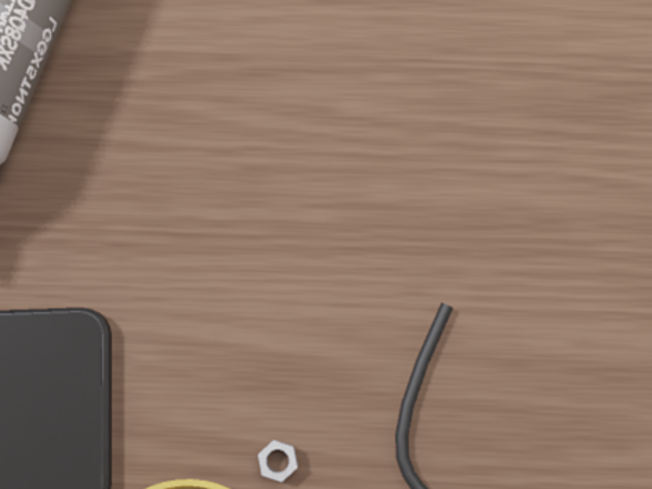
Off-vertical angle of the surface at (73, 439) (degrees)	90
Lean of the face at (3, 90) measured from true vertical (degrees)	27
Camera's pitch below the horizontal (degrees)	81
